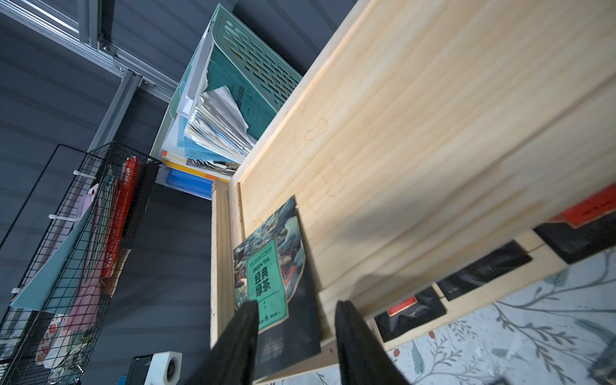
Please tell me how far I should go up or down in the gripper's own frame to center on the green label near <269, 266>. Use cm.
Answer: down by 2.3 centimeters
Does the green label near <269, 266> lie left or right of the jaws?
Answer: left
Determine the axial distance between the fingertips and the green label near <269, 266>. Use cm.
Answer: 4.8 centimeters
